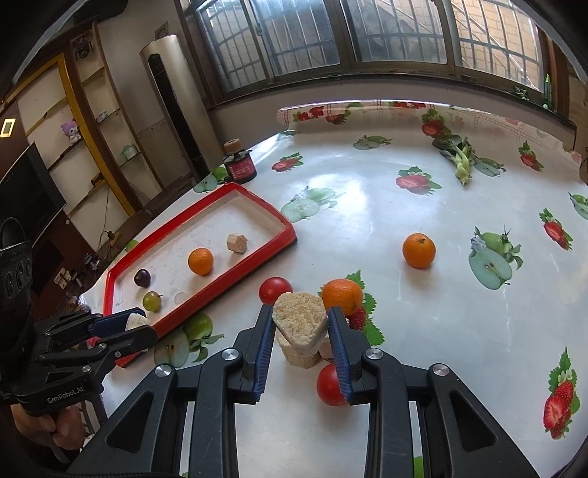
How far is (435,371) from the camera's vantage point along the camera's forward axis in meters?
0.064

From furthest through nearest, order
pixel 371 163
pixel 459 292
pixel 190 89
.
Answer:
pixel 190 89 → pixel 371 163 → pixel 459 292

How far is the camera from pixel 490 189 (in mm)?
262

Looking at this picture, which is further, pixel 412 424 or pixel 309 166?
pixel 309 166

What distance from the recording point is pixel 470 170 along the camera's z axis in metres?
0.306

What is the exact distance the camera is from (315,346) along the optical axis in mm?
111

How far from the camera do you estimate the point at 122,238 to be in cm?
146.8

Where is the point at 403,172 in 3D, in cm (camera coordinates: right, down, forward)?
(17.5, -13.7, 33.8)

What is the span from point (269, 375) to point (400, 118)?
1.921 feet

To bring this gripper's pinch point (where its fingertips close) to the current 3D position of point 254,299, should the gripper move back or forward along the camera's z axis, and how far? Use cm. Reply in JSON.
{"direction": "forward", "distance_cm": 10.8}

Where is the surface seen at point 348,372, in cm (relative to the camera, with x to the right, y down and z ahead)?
(1.7, 4.3, 7.3)

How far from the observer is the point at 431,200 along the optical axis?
27.5cm

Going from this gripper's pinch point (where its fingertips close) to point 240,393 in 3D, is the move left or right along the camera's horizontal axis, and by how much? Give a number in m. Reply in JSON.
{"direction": "left", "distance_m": 0.021}

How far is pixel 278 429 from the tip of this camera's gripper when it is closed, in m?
0.106

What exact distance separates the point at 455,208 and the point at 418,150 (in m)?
0.205

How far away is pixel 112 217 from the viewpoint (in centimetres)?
154.4

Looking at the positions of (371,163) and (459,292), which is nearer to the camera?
(459,292)

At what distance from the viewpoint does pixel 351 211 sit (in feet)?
0.976

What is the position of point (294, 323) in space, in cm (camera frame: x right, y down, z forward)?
(-0.3, 3.4, 10.6)

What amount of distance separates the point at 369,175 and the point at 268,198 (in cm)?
17.4

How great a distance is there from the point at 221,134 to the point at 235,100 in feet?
1.489

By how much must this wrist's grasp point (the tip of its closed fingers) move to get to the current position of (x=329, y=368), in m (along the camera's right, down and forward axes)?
(0.020, 0.046, 0.017)

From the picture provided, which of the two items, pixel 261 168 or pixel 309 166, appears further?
pixel 261 168

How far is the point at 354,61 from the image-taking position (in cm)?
98.2

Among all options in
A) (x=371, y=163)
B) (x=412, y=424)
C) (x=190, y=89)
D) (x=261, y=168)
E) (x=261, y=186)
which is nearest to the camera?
(x=412, y=424)

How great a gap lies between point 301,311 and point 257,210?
0.889 feet

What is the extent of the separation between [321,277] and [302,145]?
41.1 cm
